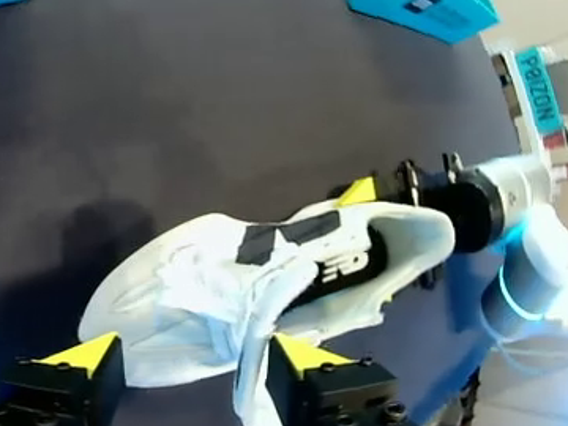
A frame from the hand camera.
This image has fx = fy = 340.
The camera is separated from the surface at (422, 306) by 42.3 cm.
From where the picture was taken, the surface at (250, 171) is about 29.3 cm away.
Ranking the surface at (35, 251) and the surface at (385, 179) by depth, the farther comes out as the surface at (385, 179).
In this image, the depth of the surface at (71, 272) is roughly 20.4 cm.
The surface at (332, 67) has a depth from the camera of 36.8 cm.
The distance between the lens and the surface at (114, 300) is 17.5 cm.
